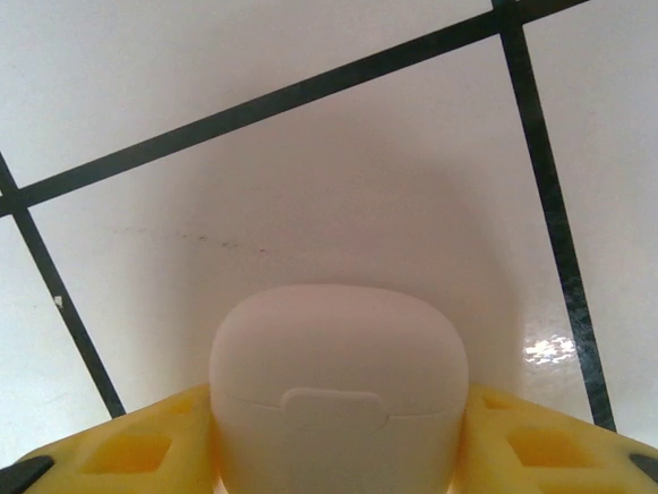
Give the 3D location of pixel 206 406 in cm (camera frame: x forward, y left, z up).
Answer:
(8.1, 2.2, -2.9)

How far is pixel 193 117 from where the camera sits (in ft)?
0.270

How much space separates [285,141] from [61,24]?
0.046m

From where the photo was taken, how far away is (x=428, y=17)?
7.5 cm

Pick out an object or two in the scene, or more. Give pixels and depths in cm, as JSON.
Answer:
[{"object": "rounded white plastic charging case", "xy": [338, 388], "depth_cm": 7.2}]

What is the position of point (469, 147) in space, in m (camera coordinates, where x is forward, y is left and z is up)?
(0.080, -0.025, 0.018)

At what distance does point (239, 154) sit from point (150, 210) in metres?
0.021

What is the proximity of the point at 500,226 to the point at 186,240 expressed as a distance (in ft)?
0.198

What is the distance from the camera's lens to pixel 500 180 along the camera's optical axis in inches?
3.20

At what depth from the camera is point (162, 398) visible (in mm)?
98

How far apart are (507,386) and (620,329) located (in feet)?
0.079

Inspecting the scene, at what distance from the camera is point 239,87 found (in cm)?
8.1

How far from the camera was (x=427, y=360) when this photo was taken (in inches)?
2.82

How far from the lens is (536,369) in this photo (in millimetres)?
90

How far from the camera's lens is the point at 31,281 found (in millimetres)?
93
